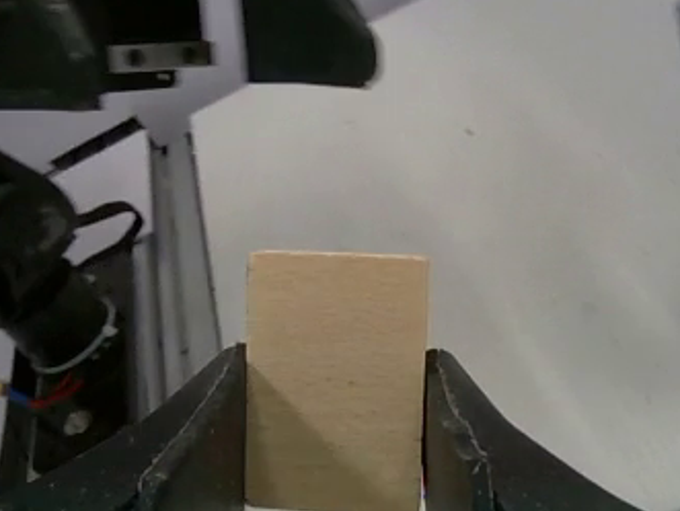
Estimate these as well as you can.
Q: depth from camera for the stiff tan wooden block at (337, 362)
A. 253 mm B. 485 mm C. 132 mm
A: C.
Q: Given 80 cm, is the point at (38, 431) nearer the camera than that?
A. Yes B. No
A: A.
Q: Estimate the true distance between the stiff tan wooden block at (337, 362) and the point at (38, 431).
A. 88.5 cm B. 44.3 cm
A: B.
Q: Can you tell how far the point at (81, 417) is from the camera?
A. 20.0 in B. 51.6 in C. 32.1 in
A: A.
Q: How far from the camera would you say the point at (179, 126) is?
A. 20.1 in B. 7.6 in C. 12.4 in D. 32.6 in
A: D.
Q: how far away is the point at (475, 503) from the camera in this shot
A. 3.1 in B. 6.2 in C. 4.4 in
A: A.
